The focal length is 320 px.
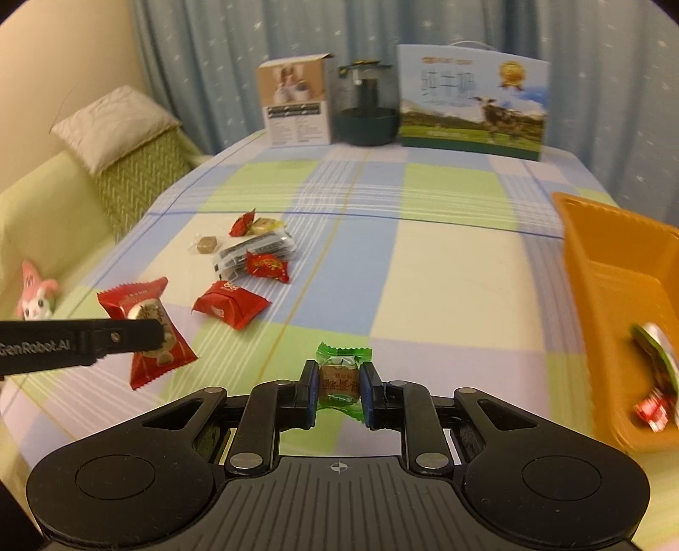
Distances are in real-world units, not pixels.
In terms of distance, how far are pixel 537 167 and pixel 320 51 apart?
2.281 feet

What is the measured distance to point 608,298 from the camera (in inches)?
9.47

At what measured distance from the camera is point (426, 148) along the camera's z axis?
1.742 feet

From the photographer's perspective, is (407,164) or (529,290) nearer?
(529,290)

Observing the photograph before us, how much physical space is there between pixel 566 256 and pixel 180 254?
0.440 m

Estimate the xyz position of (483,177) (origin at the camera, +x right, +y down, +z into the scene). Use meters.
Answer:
(0.220, -0.177, 0.430)

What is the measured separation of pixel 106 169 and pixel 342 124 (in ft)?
3.017

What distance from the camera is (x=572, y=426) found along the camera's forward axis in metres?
0.167

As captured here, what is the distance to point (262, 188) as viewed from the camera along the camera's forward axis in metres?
0.463

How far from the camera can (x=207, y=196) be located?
47.0cm

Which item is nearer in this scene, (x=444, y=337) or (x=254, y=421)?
(x=254, y=421)

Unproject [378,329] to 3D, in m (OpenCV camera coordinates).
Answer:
(0.032, 0.029, 0.254)

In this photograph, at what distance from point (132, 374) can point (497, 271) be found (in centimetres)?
31.5

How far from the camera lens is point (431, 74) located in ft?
1.436

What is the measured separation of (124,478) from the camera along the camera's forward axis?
42mm

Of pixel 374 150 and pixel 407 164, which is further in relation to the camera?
pixel 374 150

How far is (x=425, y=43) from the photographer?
62.4 cm

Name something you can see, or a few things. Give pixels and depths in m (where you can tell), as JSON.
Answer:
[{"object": "black-and-clear packet", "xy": [254, 250]}, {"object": "brown candy", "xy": [206, 243], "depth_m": 0.355}, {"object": "green-wrapped candy", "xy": [338, 375], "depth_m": 0.133}, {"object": "photo box", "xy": [297, 105], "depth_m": 0.535}, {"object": "pink plush toy", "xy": [36, 296]}, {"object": "dark glass jar", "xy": [365, 114]}]
